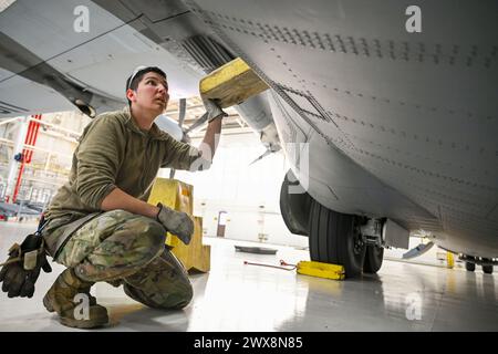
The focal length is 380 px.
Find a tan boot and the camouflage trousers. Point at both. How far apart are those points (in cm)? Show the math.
Tan boot: pixel (68, 303), depth ≈ 160.2 cm
Camouflage trousers: pixel (127, 258), depth ≈ 154.9 cm
Difference across the image ≈ 33.3 cm
Depth difference = 160.2 - 154.9 = 5.3 cm
Distance = √(difference across the image² + depth difference²) = √(33.3² + 5.3²) = 33.7 cm
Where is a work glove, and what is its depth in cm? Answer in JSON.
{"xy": [176, 222], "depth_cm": 162.1}
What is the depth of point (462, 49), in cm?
101.4
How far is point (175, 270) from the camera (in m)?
1.864
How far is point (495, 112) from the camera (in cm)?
113.6
